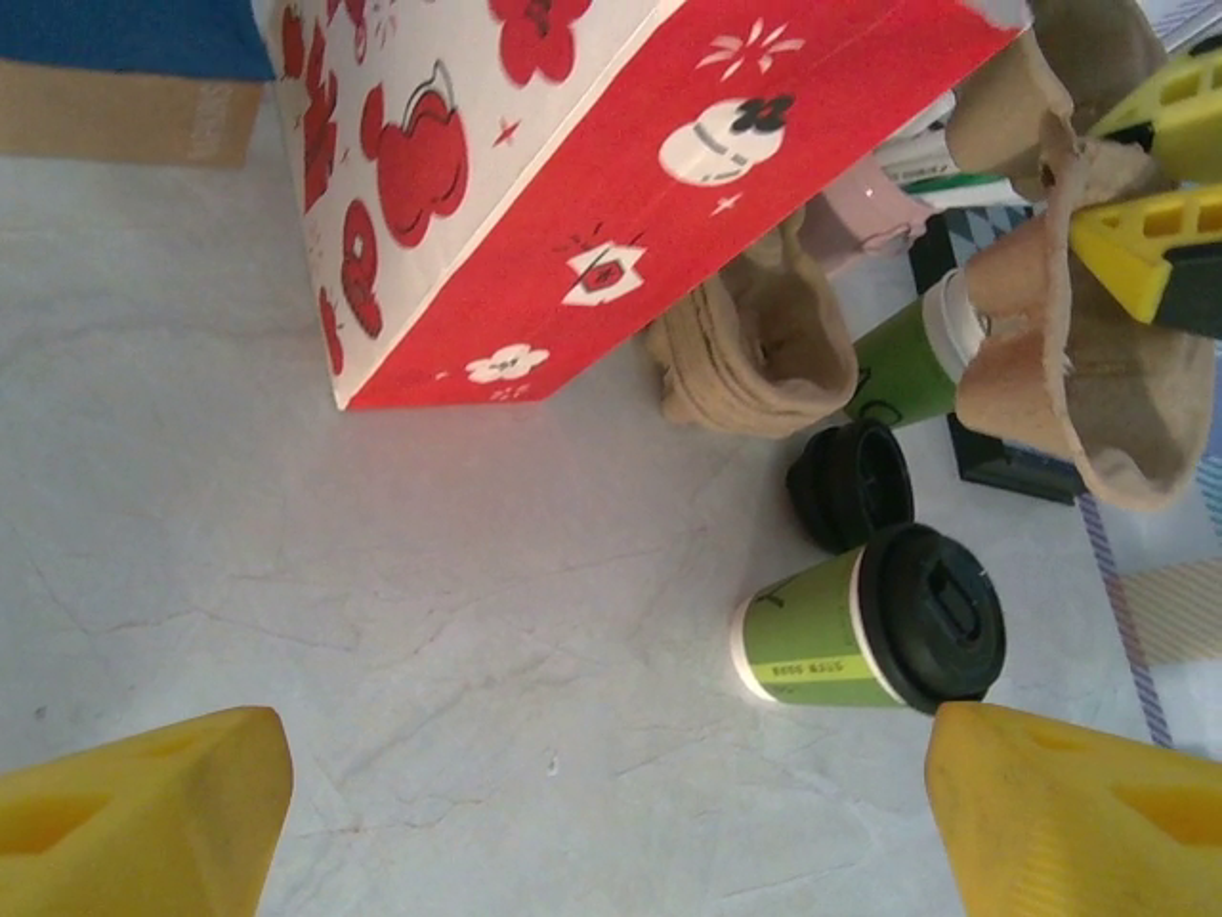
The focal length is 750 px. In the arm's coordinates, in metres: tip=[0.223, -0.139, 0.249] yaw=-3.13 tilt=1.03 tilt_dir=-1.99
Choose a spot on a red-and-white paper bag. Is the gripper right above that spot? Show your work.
Red-and-white paper bag: at (573, 155)
Going straight down, the gripper lands at: (238, 789)
Gap right in the picture ~ 0.021 m
Gap up in the picture ~ 0.150 m
Picture right, in the arm's axes = (cos(yaw), sin(yaw)) = (cos(-3.13), sin(-3.13)) = (-1.000, -0.012)
Picture up, in the arm's axes = (-sin(yaw), cos(yaw)) = (0.012, -1.000)
Move = gap right * picture right + gap up * picture up = 0.021 * (-1.000, -0.012) + 0.150 * (0.012, -1.000) = (-0.019, -0.150) m
New position = tip + move = (0.223, -0.139) + (-0.019, -0.150) = (0.204, -0.289) m
Length of the move = sqrt((-0.019)**2 + (-0.150)**2) = 0.151 m
Lined up (within 0.02 m)? 0.151 >= 0.02, so no
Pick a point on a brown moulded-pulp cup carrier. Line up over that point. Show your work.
Brown moulded-pulp cup carrier: at (1089, 363)
Going straight down, the gripper lands at: (238, 789)
Gap right in the picture ~ 0.237 m
Gap up in the picture ~ 0.145 m
Picture right, in the arm's axes = (cos(yaw), sin(yaw)) = (cos(-3.13), sin(-3.13)) = (-1.000, -0.012)
Picture up, in the arm's axes = (-sin(yaw), cos(yaw)) = (0.012, -1.000)
Move = gap right * picture right + gap up * picture up = 0.237 * (-1.000, -0.012) + 0.145 * (0.012, -1.000) = (-0.235, -0.148) m
New position = tip + move = (0.223, -0.139) + (-0.235, -0.148) = (-0.012, -0.287) m
Length of the move = sqrt((-0.235)**2 + (-0.148)**2) = 0.278 m
Already lined up (within 0.02 m)? 0.278 >= 0.02, so no
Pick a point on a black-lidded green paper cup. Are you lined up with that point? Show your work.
Black-lidded green paper cup: at (869, 627)
Going straight down, the gripper lands at: (238, 789)
Gap right in the picture ~ 0.224 m
Gap up in the picture ~ 0.063 m
Picture right, in the arm's axes = (cos(yaw), sin(yaw)) = (cos(-3.13), sin(-3.13)) = (-1.000, -0.012)
Picture up, in the arm's axes = (-sin(yaw), cos(yaw)) = (0.012, -1.000)
Move = gap right * picture right + gap up * picture up = 0.224 * (-1.000, -0.012) + 0.063 * (0.012, -1.000) = (-0.223, -0.066) m
New position = tip + move = (0.223, -0.139) + (-0.223, -0.066) = (0.000, -0.205) m
Length of the move = sqrt((-0.223)**2 + (-0.066)**2) = 0.233 m
Lined up (within 0.02 m)? 0.233 >= 0.02, so no
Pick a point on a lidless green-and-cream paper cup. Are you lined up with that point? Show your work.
Lidless green-and-cream paper cup: at (894, 373)
Going straight down, the gripper lands at: (238, 789)
Gap right in the picture ~ 0.335 m
Gap up in the picture ~ 0.247 m
Picture right, in the arm's axes = (cos(yaw), sin(yaw)) = (cos(-3.13), sin(-3.13)) = (-1.000, -0.012)
Picture up, in the arm's axes = (-sin(yaw), cos(yaw)) = (0.012, -1.000)
Move = gap right * picture right + gap up * picture up = 0.335 * (-1.000, -0.012) + 0.247 * (0.012, -1.000) = (-0.332, -0.251) m
New position = tip + move = (0.223, -0.139) + (-0.332, -0.251) = (-0.109, -0.390) m
Length of the move = sqrt((-0.332)**2 + (-0.251)**2) = 0.416 m
Lined up (within 0.02 m)? 0.416 >= 0.02, so no
